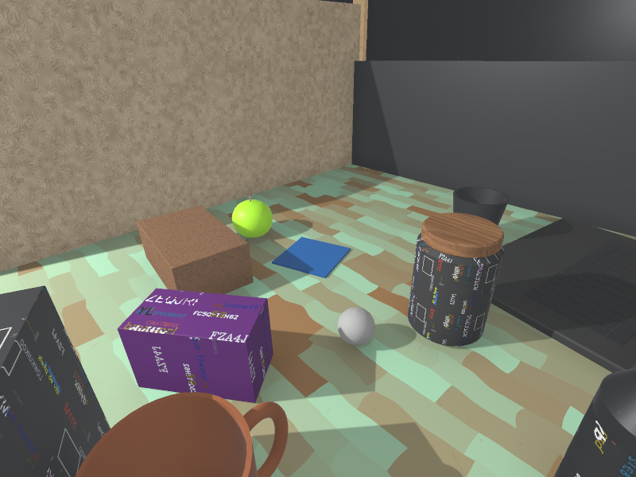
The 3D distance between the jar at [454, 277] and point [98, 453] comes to 31.6 centimetres.
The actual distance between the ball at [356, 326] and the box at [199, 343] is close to 16.3 centimetres.
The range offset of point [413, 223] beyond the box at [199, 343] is 37.5 centimetres.
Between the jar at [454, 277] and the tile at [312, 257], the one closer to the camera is the jar.
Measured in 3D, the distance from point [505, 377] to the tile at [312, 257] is 31.6 centimetres.
